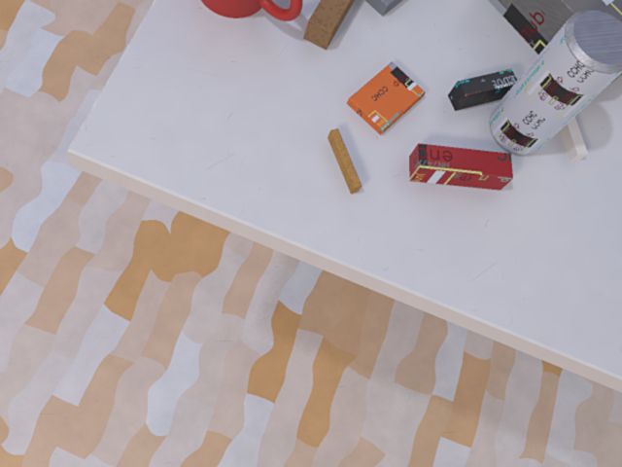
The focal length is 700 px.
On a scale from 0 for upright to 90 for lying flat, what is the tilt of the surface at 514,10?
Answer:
0°.
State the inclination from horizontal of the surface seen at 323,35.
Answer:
90°.
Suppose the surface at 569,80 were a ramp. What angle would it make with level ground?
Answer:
90°.
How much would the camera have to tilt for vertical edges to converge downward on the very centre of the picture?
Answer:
23°.
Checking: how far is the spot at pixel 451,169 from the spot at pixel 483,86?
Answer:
0.090 metres.
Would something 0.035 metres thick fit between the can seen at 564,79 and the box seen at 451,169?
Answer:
No.
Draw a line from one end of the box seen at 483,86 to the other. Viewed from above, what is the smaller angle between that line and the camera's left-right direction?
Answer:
20°.
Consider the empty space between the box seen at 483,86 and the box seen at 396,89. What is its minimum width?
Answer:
0.024 metres.
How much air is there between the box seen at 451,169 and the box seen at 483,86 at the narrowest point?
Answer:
0.049 metres.
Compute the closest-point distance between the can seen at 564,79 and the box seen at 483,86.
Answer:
0.004 metres.
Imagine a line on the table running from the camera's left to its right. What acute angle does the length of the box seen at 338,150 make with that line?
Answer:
69°.
